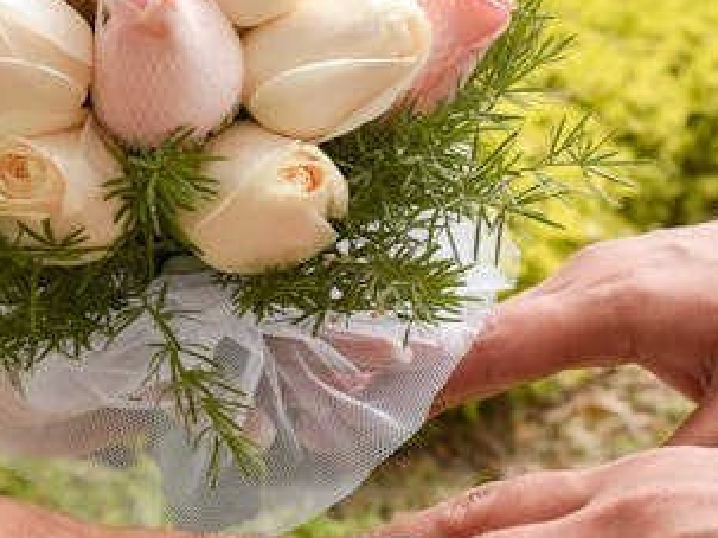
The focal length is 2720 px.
### distance from the white tulle wrap near 145,444 to the bouquet of roses near 188,159 (millimetres)? Reply in plain English.
Going straight from the white tulle wrap near 145,444 to the bouquet of roses near 188,159 covers 121 millimeters.

### How much distance separates the camera from the white rose near 332,62 (millimetres)? Reply in plain English.
From the look of it, the white rose near 332,62 is 706 millimeters from the camera.

